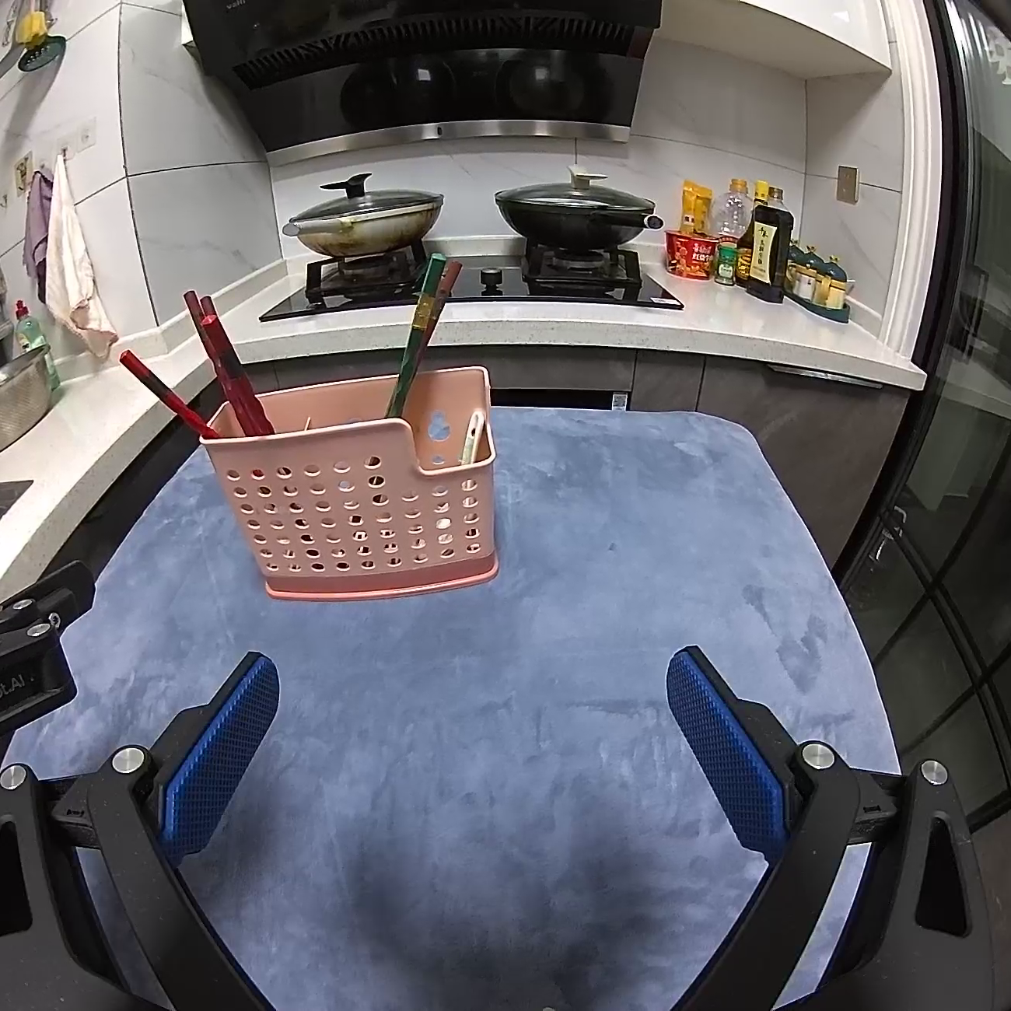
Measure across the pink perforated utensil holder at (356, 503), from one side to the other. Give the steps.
Physical span ≈ 16.0 cm
Edges: (341, 381), (365, 599)
Apparent span = √((365 - 341)² + (599 - 381)²) = 219 px
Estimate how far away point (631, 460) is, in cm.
47.1
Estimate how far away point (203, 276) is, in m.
0.78
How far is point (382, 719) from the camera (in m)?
0.28
